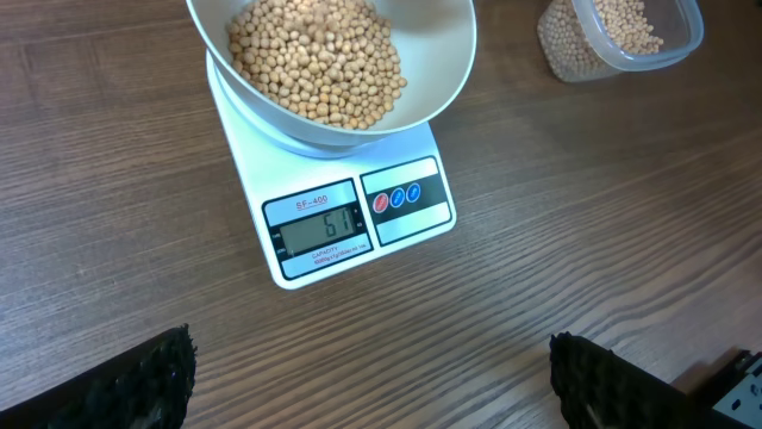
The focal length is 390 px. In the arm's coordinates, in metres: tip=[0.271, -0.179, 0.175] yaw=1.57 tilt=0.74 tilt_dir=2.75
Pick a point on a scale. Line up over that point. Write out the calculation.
Scale: pixel (356, 232)
Going straight down, the gripper lands at: (290, 318)
Error right in the image: about 0.042 m
Error up in the image: about 0.061 m
Image right, in the arm's axes = (cos(yaw), sin(yaw)) = (cos(1.57), sin(1.57)) = (0.001, 1.000)
Image up, in the arm's axes = (-sin(yaw), cos(yaw)) = (-1.000, 0.001)
Move = error right * image right + error up * image up = 0.042 * (0.001, 1.000) + 0.061 * (-1.000, 0.001) = (-0.061, 0.042) m
Target = tip + move = (0.271, -0.179) + (-0.061, 0.042) = (0.210, -0.137) m
Length of the move = sqrt((-0.061)^2 + 0.042^2) = 0.074 m
Lined up before the move (within 0.02 m)? 0.074 >= 0.02, so no
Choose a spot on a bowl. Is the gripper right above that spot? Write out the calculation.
Bowl: pixel (456, 50)
Going straight down, the gripper lands at: (290, 318)
Error right in the image: about 0.083 m
Error up in the image: about 0.169 m
Image right, in the arm's axes = (cos(yaw), sin(yaw)) = (cos(1.57), sin(1.57)) = (0.001, 1.000)
Image up, in the arm's axes = (-sin(yaw), cos(yaw)) = (-1.000, 0.001)
Move = error right * image right + error up * image up = 0.083 * (0.001, 1.000) + 0.169 * (-1.000, 0.001) = (-0.169, 0.083) m
Target = tip + move = (0.271, -0.179) + (-0.169, 0.083) = (0.102, -0.096) m
Length of the move = sqrt((-0.169)^2 + 0.083^2) = 0.188 m
Lined up (within 0.02 m)? 0.188 >= 0.02, so no
